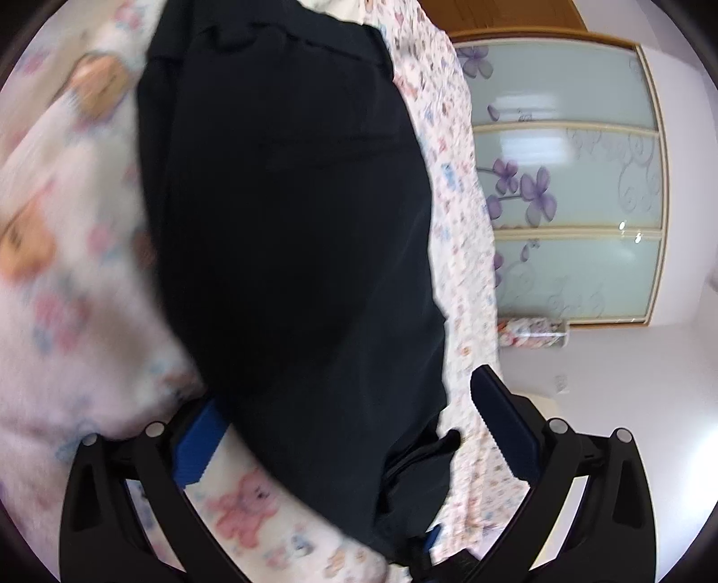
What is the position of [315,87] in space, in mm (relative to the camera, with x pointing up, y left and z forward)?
(93, 19, 97)

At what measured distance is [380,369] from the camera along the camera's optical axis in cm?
18.0

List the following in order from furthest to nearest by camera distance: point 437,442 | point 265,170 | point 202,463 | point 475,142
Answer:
point 475,142 > point 437,442 > point 265,170 > point 202,463

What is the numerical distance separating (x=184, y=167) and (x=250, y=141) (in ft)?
0.088

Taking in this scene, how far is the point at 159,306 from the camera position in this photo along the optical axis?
0.071 meters

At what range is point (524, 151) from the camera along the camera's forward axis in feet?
5.116

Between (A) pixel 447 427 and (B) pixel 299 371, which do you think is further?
(A) pixel 447 427

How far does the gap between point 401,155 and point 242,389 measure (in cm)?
15.8

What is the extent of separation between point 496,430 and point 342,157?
0.431 feet

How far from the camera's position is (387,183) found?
145 mm

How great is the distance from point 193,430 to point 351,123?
145 mm

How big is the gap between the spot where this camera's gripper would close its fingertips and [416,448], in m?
0.192

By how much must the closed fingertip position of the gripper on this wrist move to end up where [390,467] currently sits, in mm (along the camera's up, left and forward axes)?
(-135, -31, 101)

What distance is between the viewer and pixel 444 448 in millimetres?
286

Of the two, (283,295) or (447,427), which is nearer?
(283,295)

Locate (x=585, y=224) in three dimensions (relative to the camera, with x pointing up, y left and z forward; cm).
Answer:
(54.9, -177.8, 157.8)

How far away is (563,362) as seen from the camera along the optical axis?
1.741m

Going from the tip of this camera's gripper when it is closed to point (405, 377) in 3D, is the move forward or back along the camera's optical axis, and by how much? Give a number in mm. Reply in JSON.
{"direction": "forward", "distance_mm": 85}

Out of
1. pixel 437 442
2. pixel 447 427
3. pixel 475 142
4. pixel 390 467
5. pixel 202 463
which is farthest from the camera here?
pixel 475 142

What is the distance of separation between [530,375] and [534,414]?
2.195 meters

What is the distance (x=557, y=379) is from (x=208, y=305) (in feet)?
7.543

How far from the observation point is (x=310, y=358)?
111 mm

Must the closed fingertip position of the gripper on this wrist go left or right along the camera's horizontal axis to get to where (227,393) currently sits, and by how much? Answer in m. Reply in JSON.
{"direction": "left", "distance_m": 0.048}

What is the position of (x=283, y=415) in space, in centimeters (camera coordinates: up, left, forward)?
(-4.9, 3.1, 10.2)

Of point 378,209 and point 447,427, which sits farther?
point 447,427

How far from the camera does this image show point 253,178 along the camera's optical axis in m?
0.086

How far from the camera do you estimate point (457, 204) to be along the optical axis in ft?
1.799
